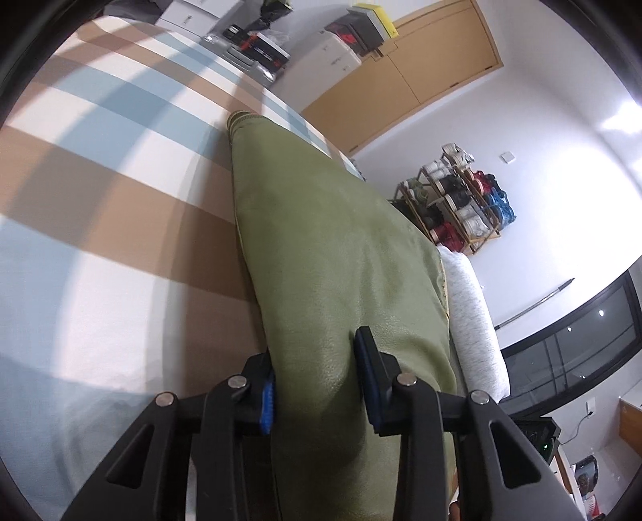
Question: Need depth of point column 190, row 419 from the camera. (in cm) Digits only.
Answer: 6.1

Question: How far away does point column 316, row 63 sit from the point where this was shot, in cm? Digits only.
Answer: 97.8

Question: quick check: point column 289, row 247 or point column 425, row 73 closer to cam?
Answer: point column 289, row 247

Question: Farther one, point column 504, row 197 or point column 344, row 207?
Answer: point column 504, row 197

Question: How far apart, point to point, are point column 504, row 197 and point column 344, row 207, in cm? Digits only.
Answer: 147.7

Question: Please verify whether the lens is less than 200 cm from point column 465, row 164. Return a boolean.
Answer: true

